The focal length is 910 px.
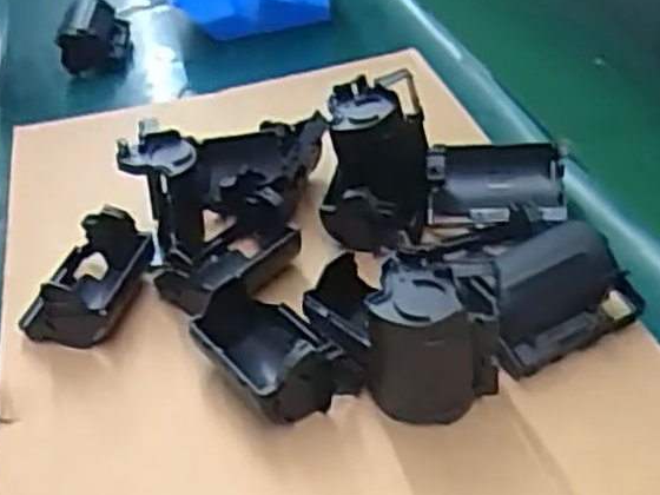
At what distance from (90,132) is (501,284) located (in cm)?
35.5

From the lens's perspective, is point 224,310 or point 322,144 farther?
point 322,144

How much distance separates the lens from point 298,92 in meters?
0.67

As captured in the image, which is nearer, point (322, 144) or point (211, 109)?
point (322, 144)

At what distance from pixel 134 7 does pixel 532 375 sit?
0.58 meters

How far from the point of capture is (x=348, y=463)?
0.38 meters

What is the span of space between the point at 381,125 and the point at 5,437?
0.24 meters

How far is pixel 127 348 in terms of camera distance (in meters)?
0.45

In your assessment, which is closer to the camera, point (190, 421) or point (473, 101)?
point (190, 421)

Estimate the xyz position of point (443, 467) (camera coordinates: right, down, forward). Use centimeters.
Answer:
(4.6, 8.9, 37.7)

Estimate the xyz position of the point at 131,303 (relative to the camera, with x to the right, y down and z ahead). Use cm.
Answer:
(-10.3, 2.9, 46.9)

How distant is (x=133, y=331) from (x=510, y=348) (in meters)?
0.19

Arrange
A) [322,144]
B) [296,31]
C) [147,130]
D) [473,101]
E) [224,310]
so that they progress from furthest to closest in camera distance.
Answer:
1. [296,31]
2. [473,101]
3. [322,144]
4. [147,130]
5. [224,310]

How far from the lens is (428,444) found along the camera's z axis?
0.39 m

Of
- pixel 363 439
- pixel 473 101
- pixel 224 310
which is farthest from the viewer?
pixel 473 101

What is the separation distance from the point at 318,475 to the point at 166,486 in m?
0.07

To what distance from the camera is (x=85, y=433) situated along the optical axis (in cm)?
41.0

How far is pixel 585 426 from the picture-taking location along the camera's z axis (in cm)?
39.3

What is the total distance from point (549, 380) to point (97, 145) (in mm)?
366

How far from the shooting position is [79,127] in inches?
25.35

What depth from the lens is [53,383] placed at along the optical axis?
43.9cm

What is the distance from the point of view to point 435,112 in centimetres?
61.4

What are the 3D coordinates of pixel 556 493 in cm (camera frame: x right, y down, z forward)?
(8.8, 9.6, 36.4)
